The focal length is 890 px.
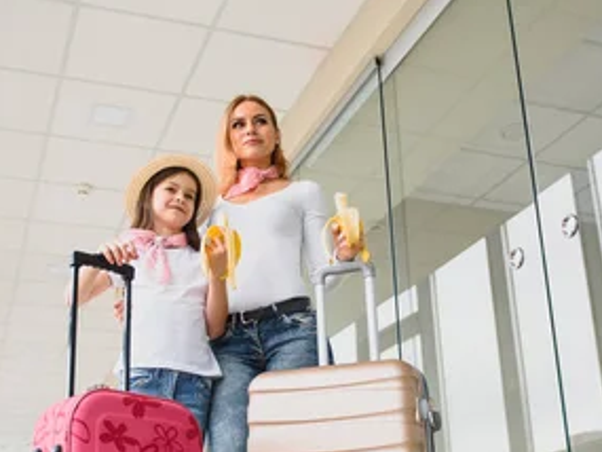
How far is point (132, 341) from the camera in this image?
2.00 m

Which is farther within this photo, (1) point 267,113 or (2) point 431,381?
(2) point 431,381

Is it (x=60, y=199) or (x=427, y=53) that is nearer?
(x=427, y=53)

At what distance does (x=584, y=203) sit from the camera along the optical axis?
2.68m

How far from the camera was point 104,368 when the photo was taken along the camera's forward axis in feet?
30.4

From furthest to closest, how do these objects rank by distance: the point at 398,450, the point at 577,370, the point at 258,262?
the point at 577,370 > the point at 258,262 > the point at 398,450

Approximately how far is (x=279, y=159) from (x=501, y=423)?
1.27 meters

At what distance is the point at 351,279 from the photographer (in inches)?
165

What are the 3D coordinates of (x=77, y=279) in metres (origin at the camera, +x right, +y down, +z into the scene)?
(-0.50, 0.12, 1.98)

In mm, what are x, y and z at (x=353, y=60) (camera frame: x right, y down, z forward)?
(251, -787, 4272)

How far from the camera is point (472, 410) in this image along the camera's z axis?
3.16 metres

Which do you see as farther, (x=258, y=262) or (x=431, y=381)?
(x=431, y=381)

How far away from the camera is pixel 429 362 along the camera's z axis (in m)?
3.45

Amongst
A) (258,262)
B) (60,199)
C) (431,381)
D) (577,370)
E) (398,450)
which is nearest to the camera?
(398,450)

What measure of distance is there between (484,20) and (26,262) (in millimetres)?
4362

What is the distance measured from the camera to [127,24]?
4111 mm

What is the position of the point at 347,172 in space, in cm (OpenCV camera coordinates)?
(24, -27, 456)

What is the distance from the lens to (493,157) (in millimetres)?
3201

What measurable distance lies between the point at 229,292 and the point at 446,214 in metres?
1.60

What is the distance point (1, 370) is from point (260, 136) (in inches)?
315

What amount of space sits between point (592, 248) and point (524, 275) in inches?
13.9

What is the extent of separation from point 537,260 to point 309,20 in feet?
5.93

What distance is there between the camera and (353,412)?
1.79 m
